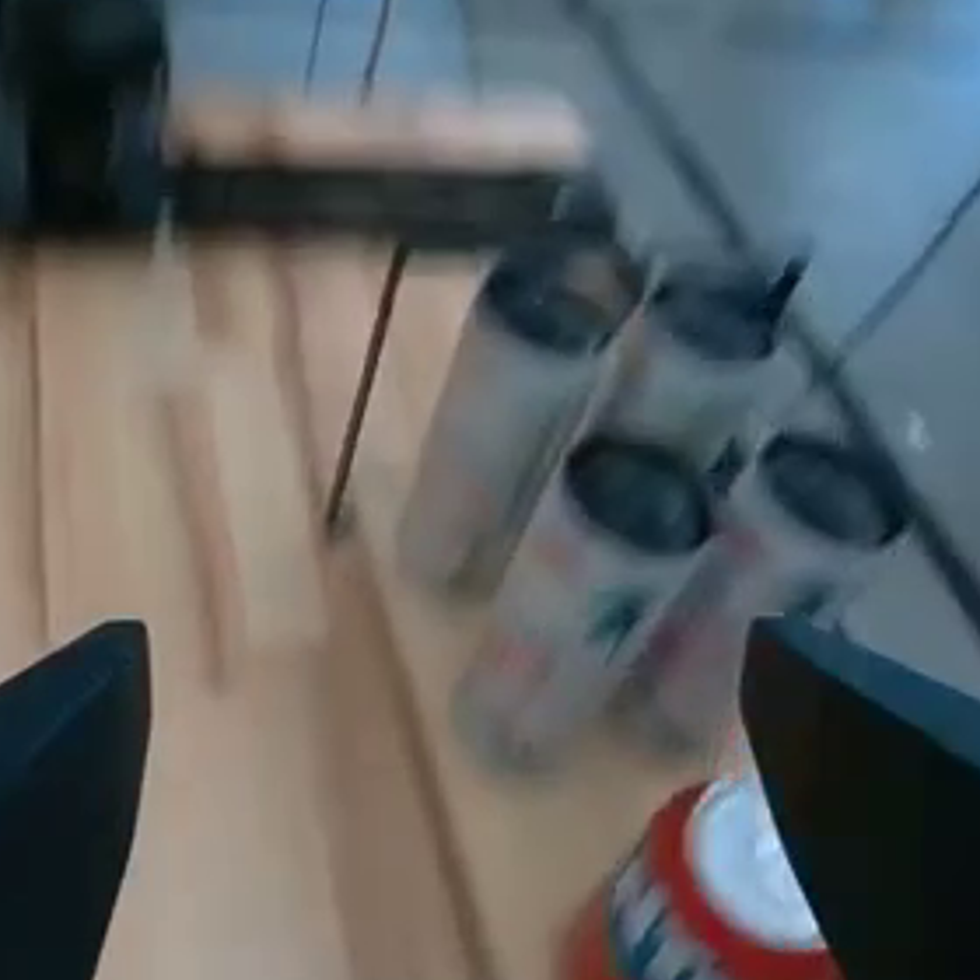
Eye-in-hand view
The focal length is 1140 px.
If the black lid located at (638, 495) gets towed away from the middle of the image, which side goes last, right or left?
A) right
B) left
B)
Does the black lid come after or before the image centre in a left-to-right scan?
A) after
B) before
A)
